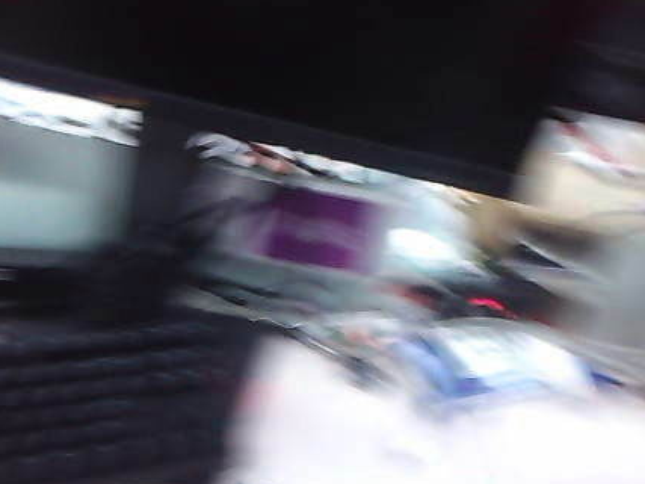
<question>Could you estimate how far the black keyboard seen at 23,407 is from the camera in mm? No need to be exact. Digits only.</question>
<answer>487</answer>
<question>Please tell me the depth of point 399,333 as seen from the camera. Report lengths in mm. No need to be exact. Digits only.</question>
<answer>683</answer>
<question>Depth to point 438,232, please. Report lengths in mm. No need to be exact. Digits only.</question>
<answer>777</answer>
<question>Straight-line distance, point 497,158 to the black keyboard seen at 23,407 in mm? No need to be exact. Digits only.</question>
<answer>365</answer>
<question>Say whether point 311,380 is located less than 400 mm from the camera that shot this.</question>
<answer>Nope</answer>
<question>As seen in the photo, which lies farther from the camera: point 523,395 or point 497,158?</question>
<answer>point 523,395</answer>
